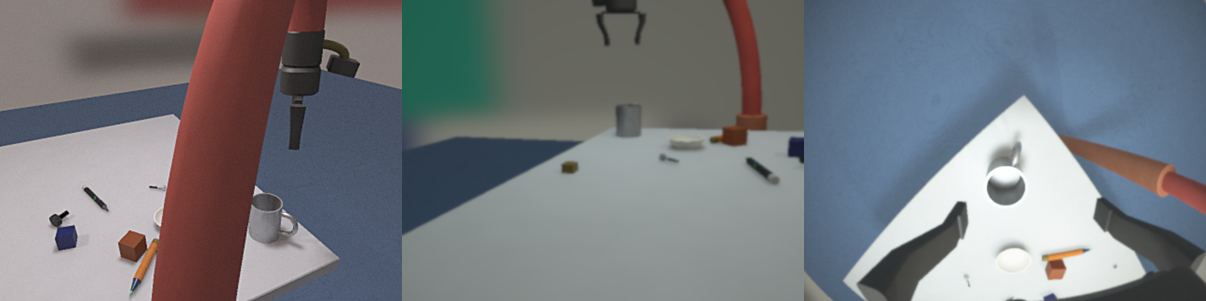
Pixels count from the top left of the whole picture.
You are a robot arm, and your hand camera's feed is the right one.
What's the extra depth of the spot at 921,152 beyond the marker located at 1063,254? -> The spot at 921,152 is more remote from the camera than the marker located at 1063,254 by 89.9 cm.
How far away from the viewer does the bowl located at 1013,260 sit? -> The depth of the bowl located at 1013,260 is 37.7 cm.
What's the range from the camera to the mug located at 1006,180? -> The mug located at 1006,180 is at a depth of 34.6 cm.
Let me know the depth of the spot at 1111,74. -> From the look of it, the spot at 1111,74 is 123.0 cm from the camera.
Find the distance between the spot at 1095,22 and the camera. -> The camera is separated from the spot at 1095,22 by 115.4 cm.
